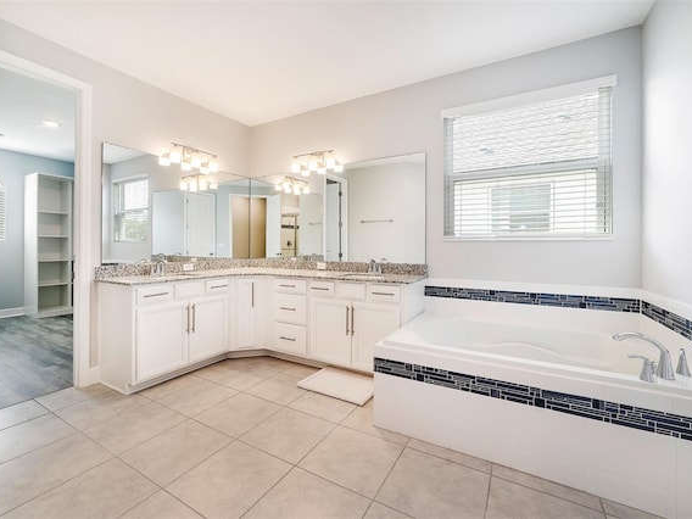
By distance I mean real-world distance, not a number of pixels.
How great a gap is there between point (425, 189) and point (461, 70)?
41.0 inches

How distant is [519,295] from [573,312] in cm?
37

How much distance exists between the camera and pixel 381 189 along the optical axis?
125 inches

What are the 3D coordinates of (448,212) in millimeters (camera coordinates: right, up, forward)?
(929, 421, 2845)

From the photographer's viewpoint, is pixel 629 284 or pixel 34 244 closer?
pixel 629 284

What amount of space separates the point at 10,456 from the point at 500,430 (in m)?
2.62

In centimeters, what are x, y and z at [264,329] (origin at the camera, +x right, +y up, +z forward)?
(-83, -72, 333)

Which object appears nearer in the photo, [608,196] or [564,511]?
[564,511]

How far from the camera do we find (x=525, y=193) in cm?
253

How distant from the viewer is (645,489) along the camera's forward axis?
1.36m

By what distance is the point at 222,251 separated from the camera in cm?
381

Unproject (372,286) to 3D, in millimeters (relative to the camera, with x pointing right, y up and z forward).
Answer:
(228, -233, 2713)

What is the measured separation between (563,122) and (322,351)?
273 cm

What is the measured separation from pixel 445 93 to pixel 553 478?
287 centimetres

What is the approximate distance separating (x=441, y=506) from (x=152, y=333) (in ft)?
7.67

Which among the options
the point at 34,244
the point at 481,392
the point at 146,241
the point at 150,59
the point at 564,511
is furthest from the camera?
the point at 34,244

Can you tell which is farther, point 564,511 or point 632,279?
point 632,279

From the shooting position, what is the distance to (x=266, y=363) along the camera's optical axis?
10.5 ft

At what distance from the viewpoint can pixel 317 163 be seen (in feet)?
11.7

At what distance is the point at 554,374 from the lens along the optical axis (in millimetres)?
1571

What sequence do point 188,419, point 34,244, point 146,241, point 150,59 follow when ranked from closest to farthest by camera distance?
point 188,419, point 150,59, point 146,241, point 34,244

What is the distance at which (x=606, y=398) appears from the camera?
1.46 m

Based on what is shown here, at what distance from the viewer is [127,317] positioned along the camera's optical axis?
8.16ft
